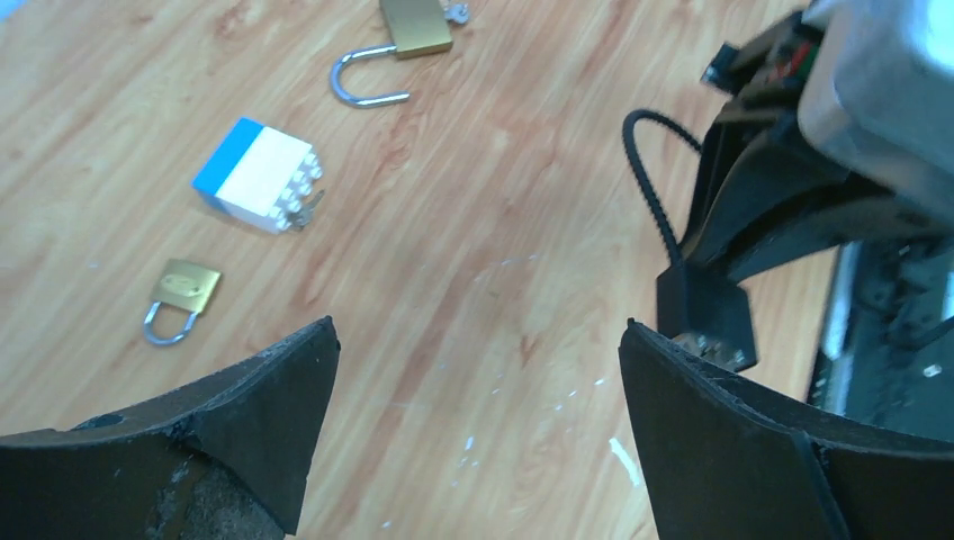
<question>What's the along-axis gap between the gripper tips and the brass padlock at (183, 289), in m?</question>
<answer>Depth-wise, along the approach, the brass padlock at (183, 289) lies in front of the fingers by 0.116 m.</answer>
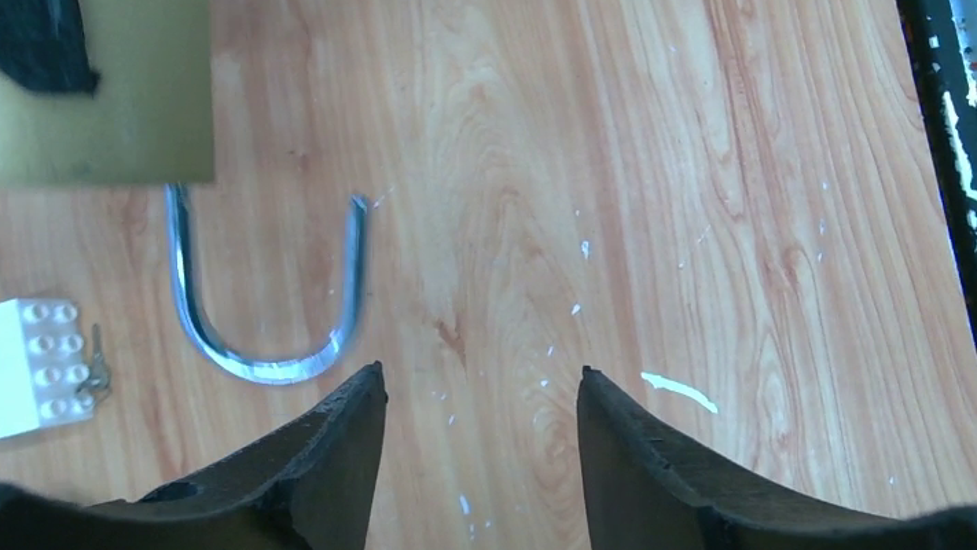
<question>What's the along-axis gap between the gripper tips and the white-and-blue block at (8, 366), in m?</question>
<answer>Depth-wise, along the approach, the white-and-blue block at (8, 366) lies in front of the fingers by 0.076 m.</answer>
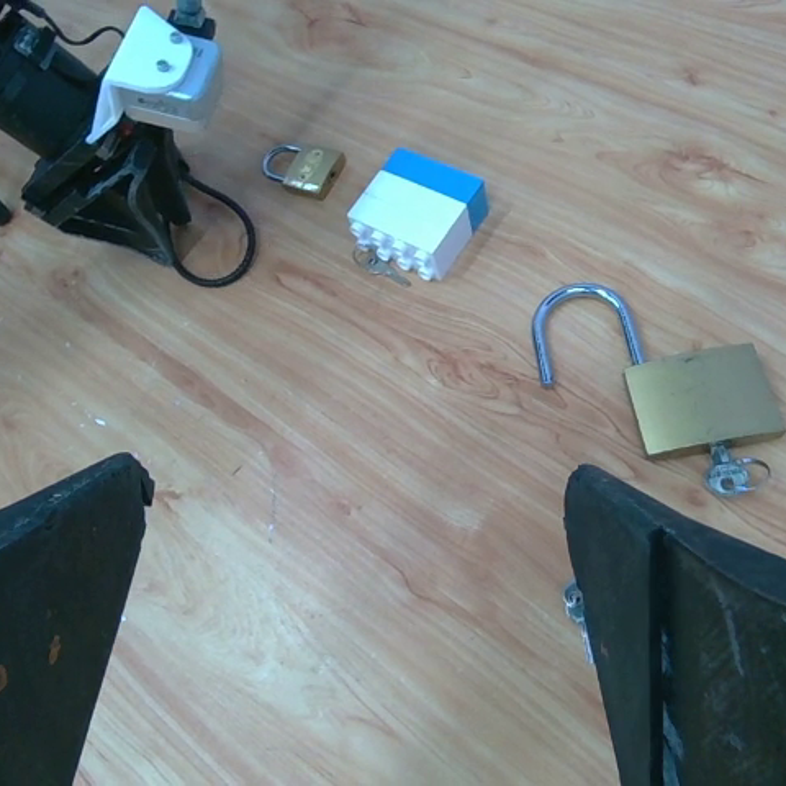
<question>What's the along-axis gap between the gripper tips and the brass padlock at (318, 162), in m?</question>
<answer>Depth-wise, along the approach, the brass padlock at (318, 162) lies in front of the fingers by 0.344 m.</answer>
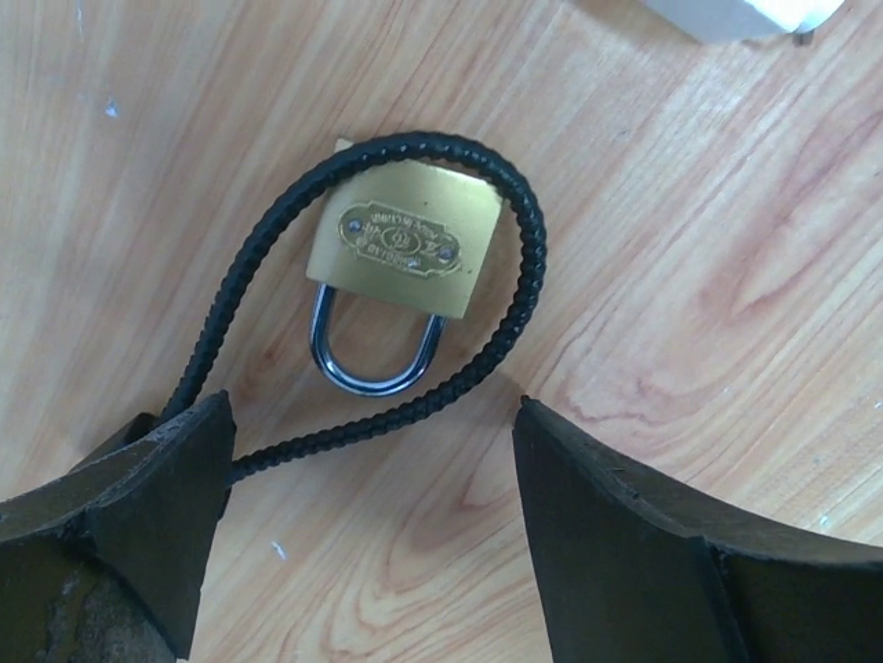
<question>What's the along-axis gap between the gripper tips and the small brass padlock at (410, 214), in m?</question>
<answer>Depth-wise, along the approach, the small brass padlock at (410, 214) lies in front of the fingers by 0.017 m.</answer>
